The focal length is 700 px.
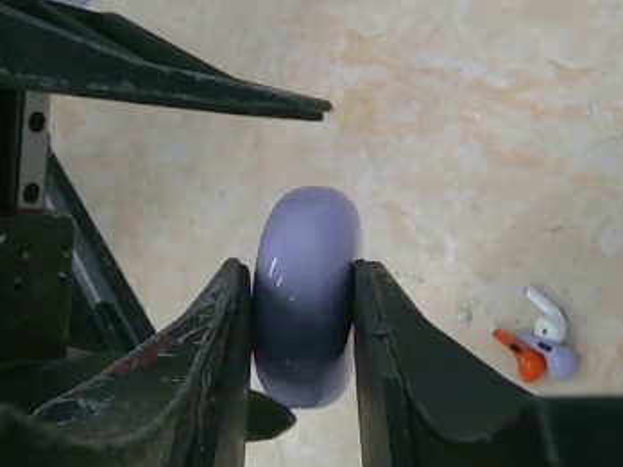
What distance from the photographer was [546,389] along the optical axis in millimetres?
346

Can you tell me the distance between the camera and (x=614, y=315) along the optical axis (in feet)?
1.108

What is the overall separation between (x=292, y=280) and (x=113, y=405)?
0.064 meters

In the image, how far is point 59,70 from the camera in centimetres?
14.0

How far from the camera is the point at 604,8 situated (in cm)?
38.4

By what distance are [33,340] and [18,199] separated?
0.039 meters

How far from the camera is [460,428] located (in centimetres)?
6.5

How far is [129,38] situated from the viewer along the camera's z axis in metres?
0.187

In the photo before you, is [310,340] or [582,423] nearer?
[582,423]

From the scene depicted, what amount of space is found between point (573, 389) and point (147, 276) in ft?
1.029

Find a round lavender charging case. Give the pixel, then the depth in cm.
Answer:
(307, 299), 13.7 cm

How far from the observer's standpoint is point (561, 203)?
36.7 cm

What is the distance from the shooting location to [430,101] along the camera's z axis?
432 mm

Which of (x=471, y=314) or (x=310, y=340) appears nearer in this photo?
(x=310, y=340)

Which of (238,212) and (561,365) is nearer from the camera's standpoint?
(561,365)

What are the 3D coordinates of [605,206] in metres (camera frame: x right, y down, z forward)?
(0.151, -0.014, 0.354)

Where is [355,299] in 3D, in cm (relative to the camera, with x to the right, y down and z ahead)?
(0.9, 1.3, 14.2)

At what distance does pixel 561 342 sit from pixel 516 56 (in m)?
0.170
